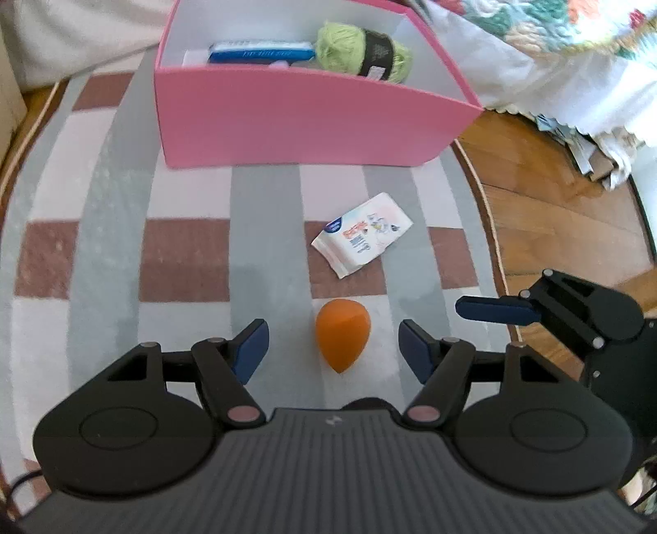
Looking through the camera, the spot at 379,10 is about 29.3 cm away.
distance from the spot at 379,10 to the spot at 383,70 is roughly 9.1 cm
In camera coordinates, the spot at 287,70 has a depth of 16.9 cm.
